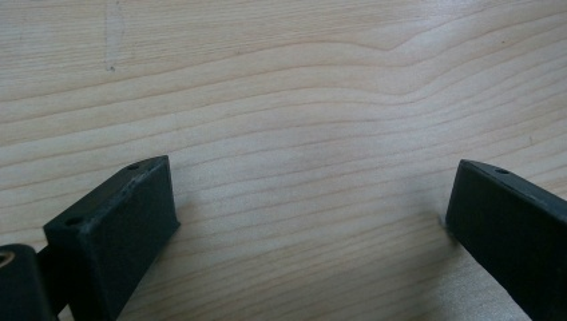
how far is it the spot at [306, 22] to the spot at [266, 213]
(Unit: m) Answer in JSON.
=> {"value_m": 0.094}
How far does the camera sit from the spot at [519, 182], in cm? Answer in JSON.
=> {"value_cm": 6.9}
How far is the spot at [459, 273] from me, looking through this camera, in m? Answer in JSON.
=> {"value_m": 0.092}
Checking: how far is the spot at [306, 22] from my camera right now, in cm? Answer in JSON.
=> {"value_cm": 13.8}
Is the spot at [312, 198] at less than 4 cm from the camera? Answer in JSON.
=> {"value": false}
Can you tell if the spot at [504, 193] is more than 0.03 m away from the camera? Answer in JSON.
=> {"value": true}
